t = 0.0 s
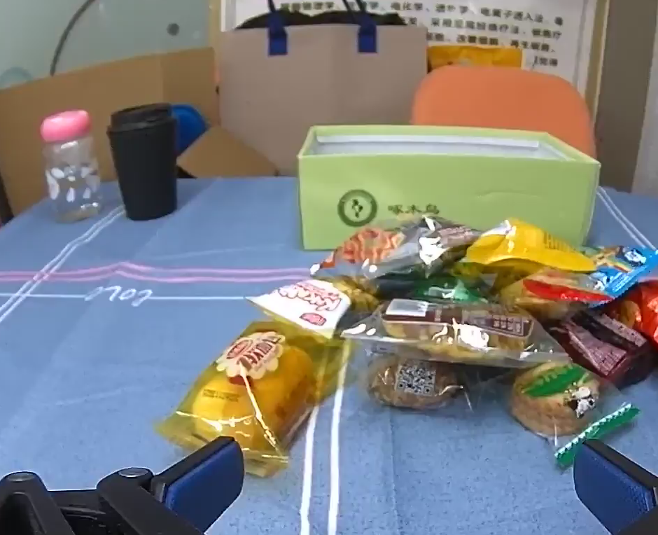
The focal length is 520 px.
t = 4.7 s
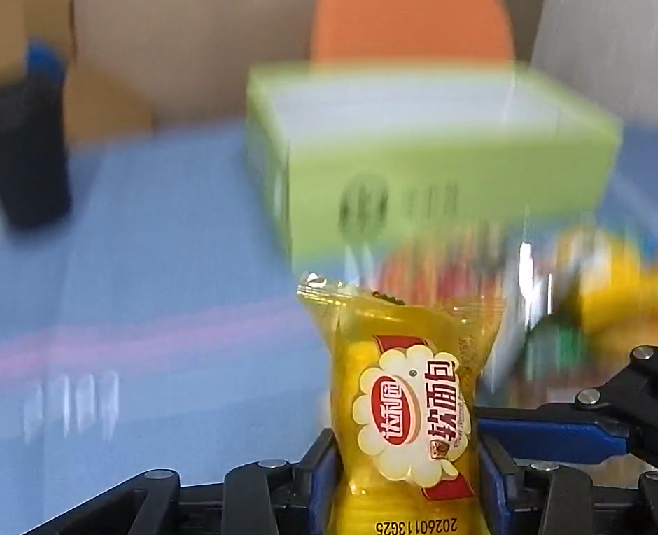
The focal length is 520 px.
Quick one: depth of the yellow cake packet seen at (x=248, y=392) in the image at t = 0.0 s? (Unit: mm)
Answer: 247 millimetres
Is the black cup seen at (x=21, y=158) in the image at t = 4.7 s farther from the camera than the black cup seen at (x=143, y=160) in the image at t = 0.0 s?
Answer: Nope
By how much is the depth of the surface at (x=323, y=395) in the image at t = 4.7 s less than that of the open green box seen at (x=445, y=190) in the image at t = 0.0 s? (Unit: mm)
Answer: 181 millimetres
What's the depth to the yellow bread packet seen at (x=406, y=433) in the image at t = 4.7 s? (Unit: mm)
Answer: 123 millimetres
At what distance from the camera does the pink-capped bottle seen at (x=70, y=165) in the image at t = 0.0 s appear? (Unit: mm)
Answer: 587 millimetres
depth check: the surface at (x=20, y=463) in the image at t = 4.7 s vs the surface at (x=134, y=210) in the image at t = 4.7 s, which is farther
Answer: The surface at (x=134, y=210) in the image at t = 4.7 s
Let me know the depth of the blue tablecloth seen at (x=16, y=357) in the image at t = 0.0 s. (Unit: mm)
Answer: 349 millimetres
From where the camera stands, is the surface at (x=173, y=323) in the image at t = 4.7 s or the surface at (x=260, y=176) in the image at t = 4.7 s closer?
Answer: The surface at (x=173, y=323) in the image at t = 4.7 s
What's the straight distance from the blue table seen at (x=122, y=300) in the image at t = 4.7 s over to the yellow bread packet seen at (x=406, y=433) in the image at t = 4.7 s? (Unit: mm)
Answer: 271 millimetres
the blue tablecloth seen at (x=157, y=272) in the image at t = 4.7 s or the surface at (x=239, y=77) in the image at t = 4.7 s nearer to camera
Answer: The blue tablecloth seen at (x=157, y=272) in the image at t = 4.7 s
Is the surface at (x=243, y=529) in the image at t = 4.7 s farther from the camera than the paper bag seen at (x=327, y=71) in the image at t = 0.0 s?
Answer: Nope
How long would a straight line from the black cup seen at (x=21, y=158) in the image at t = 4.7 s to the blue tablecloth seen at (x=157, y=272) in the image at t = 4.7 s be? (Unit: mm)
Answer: 147 millimetres
